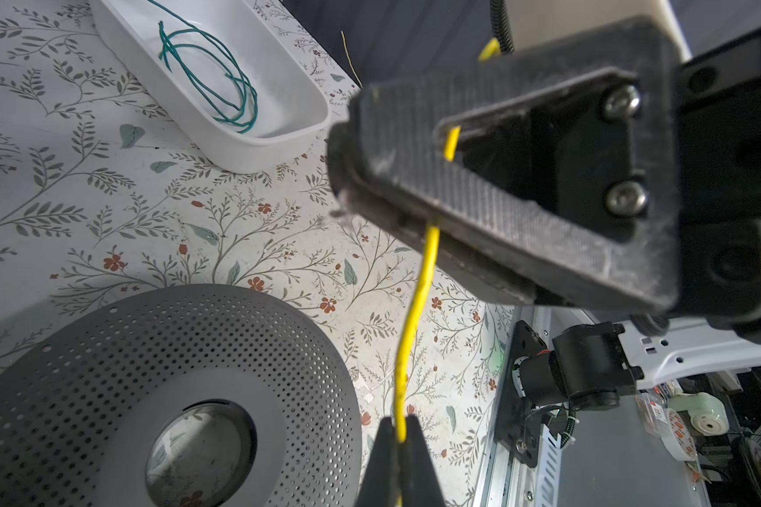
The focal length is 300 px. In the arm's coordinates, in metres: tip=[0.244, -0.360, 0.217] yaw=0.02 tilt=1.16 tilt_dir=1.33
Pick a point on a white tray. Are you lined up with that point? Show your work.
White tray: at (293, 116)
Where the gripper would land, going straight down: (284, 465)
Gap right in the image ≈ -0.060 m (measured in the arm's xy plane; from this camera angle, the point appears right of the landing spot)
Gap up in the image ≈ 0.383 m
Image right, in the arm's axes = (cos(yaw), sin(yaw)) = (cos(0.02), sin(0.02)) = (1.000, 0.020)
Image up, in the arm's axes = (-sin(yaw), cos(yaw)) = (-0.020, 1.000)
Move = gap right * image right + gap up * image up = -0.060 * (1.000, 0.020) + 0.383 * (-0.020, 1.000) = (-0.068, 0.382) m
Target = tip + move = (0.244, -0.360) + (-0.068, 0.382) = (0.176, 0.022) m
Length of the move = sqrt((-0.068)^2 + 0.382^2) = 0.388 m
Lined up (within 0.02 m)? 0.388 >= 0.02, so no
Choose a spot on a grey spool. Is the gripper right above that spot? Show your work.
Grey spool: at (73, 416)
Where the gripper would land, going straight down: (284, 465)
Gap right in the image ≈ -0.109 m
Gap up in the image ≈ 0.016 m
Image right, in the arm's axes = (cos(yaw), sin(yaw)) = (cos(0.02), sin(0.02)) = (1.000, 0.020)
Image up, in the arm's axes = (-sin(yaw), cos(yaw)) = (-0.020, 1.000)
Move = gap right * image right + gap up * image up = -0.109 * (1.000, 0.020) + 0.016 * (-0.020, 1.000) = (-0.109, 0.014) m
Target = tip + move = (0.244, -0.360) + (-0.109, 0.014) = (0.135, -0.346) m
Length of the move = sqrt((-0.109)^2 + 0.014^2) = 0.110 m
Lined up (within 0.02 m)? 0.110 >= 0.02, so no
